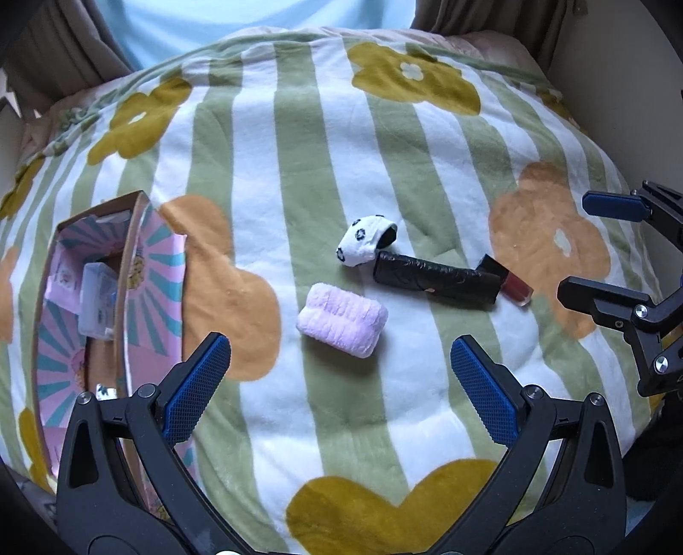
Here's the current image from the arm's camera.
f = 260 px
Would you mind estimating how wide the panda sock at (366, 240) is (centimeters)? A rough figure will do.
Approximately 4 cm.

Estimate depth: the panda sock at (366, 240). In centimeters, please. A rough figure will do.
About 23 cm from the camera.

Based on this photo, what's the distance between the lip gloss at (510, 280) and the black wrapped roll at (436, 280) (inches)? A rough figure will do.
4 in or so.

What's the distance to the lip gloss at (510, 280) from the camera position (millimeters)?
253 mm from the camera.

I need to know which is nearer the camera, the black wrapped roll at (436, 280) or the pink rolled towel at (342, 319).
Looks like the pink rolled towel.

